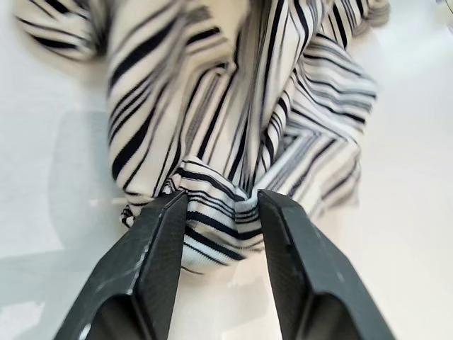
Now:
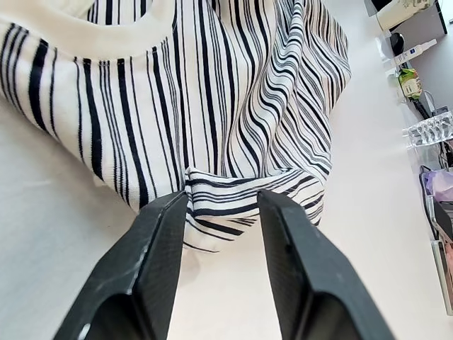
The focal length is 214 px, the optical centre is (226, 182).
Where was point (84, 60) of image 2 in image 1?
moved
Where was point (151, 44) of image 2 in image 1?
moved
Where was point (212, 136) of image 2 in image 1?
moved
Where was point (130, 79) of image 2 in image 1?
moved
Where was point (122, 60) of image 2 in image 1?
moved
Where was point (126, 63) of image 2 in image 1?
moved
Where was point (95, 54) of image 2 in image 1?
moved
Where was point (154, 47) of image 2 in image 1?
moved
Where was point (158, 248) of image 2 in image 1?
on the gripper
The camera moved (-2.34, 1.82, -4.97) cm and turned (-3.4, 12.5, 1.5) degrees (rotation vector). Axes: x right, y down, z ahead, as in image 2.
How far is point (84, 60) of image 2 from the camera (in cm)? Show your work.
In image 1: it moved, so can't triangulate
Depth by eye ≈ 9.8 cm
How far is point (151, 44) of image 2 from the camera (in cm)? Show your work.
In image 1: it moved, so can't triangulate
Depth by eye ≈ 11.9 cm
